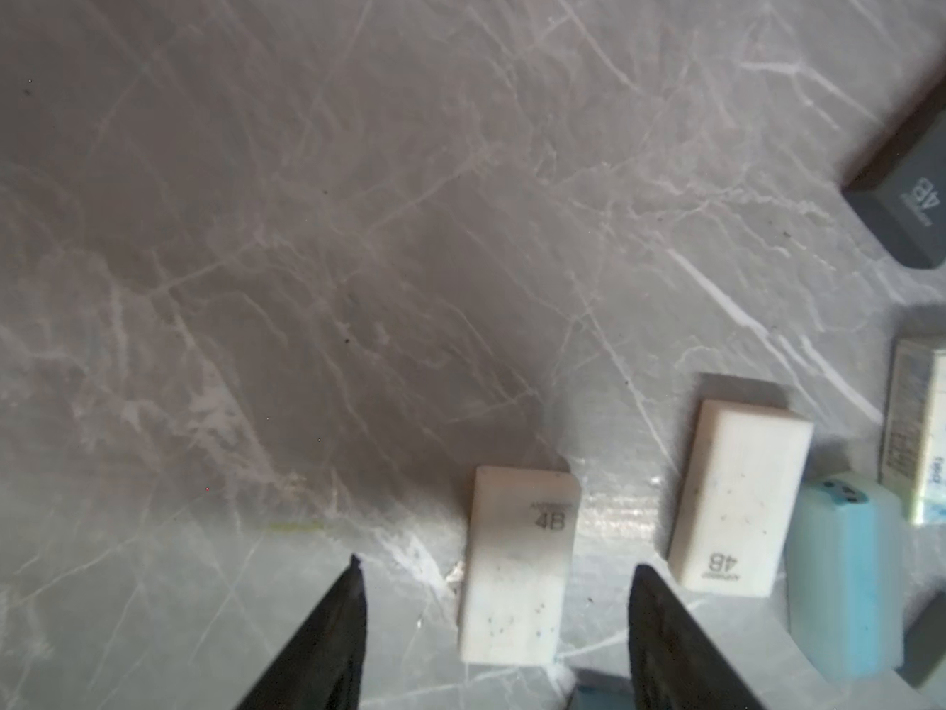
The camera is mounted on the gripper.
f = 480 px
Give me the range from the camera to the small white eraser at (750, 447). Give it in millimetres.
The camera is 112 millimetres from the small white eraser at (750, 447).

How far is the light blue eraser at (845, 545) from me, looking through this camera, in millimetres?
Depth: 113 millimetres.

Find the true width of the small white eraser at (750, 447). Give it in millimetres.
It measures about 26 millimetres.

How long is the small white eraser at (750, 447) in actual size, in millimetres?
It's 46 millimetres long.

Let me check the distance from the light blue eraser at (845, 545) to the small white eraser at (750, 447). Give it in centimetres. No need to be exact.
I'd say 3 centimetres.

